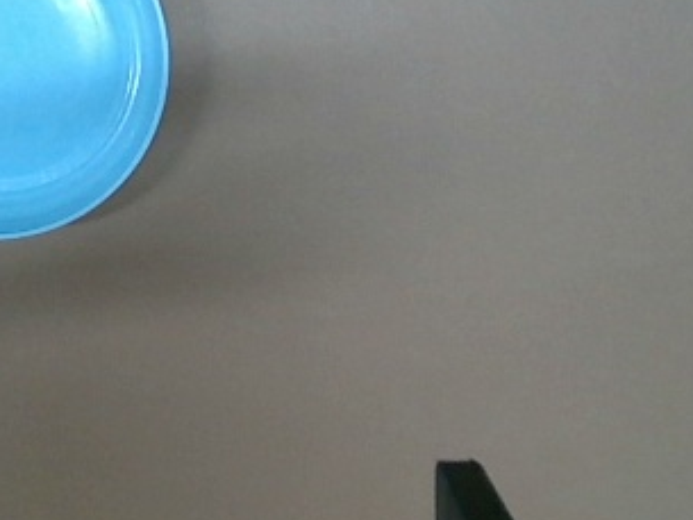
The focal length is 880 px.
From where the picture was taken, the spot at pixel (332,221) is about 50.8 centimeters away.
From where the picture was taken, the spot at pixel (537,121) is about 50.6 centimeters away.
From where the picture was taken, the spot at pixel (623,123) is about 51.2 centimeters away.
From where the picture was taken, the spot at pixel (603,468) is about 57.5 centimeters away.
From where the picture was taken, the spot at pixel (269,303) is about 51.8 centimeters away.
